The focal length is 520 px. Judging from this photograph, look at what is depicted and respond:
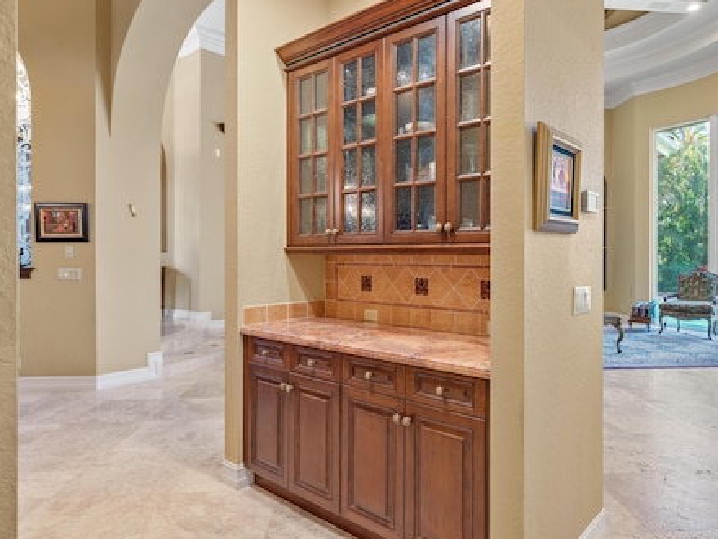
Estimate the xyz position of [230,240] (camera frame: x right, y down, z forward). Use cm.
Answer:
(-71, -16, 300)

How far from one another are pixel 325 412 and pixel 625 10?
698 cm

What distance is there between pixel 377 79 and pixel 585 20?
1012 mm

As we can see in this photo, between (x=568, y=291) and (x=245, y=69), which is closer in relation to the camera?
(x=568, y=291)

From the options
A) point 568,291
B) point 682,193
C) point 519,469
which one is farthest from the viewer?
point 682,193

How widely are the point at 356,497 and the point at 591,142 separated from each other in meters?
1.86

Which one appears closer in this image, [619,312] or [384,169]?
[384,169]

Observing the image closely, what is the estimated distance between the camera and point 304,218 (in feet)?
10.3

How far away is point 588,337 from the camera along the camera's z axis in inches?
85.8

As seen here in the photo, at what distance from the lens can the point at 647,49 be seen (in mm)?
7648

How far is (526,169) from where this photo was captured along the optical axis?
169 cm

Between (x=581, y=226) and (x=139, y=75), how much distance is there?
4706 mm

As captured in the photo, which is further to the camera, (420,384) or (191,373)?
(191,373)

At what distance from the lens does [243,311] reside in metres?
2.99

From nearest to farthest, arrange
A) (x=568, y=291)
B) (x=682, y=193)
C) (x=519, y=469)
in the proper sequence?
(x=519, y=469)
(x=568, y=291)
(x=682, y=193)

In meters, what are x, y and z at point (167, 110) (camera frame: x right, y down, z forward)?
(-3.23, -2.70, 9.28)

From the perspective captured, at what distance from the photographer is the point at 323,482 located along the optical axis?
2474 millimetres

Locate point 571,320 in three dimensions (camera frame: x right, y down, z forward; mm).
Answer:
(862, 208, 2032)

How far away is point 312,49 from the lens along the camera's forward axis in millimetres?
2990

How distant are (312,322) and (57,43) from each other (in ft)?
13.1

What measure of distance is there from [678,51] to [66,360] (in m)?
8.85

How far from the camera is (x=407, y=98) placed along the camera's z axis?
2561mm

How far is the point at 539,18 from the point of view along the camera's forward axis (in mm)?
1754
